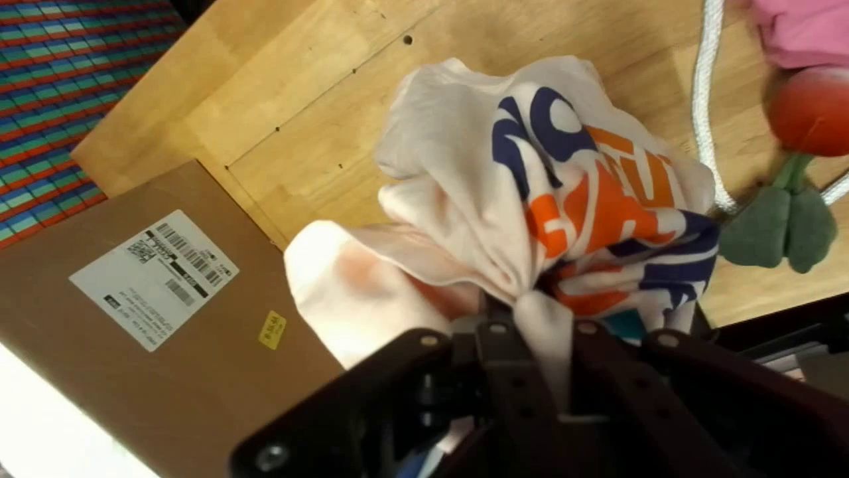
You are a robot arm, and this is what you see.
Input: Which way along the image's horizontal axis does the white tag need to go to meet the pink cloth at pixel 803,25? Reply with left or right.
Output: Right.
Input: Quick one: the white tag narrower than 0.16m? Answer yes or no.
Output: Yes.
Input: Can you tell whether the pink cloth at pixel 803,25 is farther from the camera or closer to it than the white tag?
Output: Closer.
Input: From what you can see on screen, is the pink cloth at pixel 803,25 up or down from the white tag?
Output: Up.
